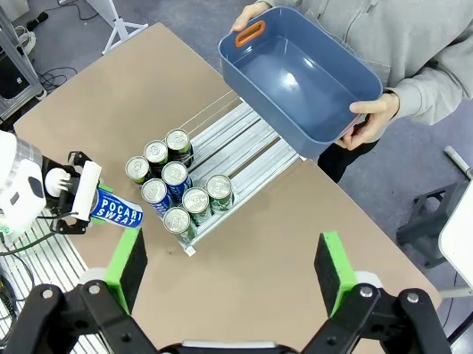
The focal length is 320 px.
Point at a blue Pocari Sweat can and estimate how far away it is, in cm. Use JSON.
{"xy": [115, 208], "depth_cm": 54.0}
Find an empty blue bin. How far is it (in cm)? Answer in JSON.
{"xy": [301, 78], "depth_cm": 65.4}
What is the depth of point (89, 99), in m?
0.892
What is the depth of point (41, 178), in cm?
38.0
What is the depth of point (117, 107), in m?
0.875
